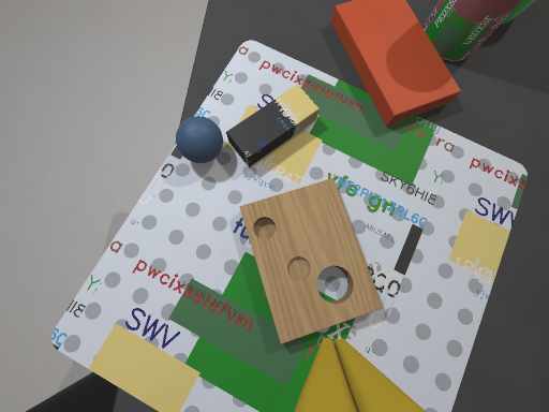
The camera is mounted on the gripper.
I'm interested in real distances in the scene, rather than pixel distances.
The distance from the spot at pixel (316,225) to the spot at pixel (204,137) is 13.0 centimeters.
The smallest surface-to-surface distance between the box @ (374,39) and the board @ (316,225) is 9.1 centimeters.
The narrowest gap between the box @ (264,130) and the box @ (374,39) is 6.8 centimeters.
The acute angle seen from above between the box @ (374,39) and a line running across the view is 68°.
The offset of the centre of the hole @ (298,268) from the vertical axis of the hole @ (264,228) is 4.8 centimeters.
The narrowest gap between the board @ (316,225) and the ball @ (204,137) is 5.4 centimeters.
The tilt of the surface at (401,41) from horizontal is 0°.
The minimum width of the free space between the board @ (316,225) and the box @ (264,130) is 4.1 centimeters.
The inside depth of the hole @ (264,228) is 1.0 centimeters.
